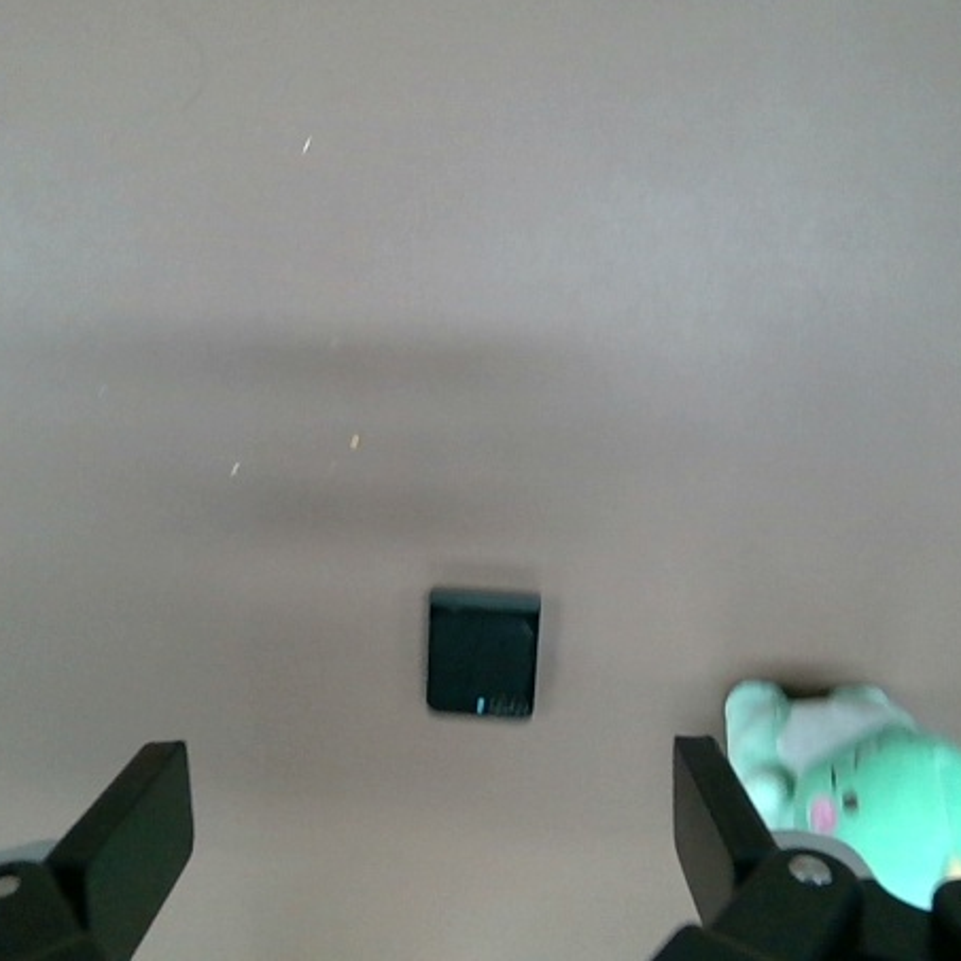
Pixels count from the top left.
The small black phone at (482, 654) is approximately 0.070 meters in width.
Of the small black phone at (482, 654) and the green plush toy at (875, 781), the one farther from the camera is the small black phone.
